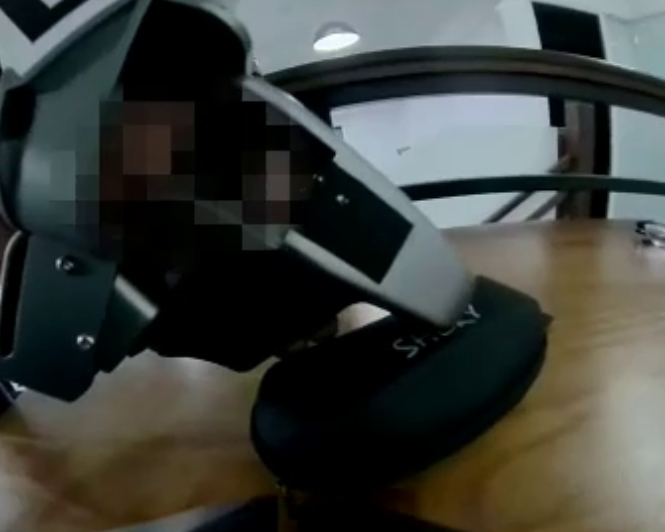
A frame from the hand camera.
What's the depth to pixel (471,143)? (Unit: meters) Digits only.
1.93
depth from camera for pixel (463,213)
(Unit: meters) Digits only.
2.00
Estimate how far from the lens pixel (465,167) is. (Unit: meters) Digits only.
1.95
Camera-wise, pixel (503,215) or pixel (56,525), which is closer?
pixel (56,525)
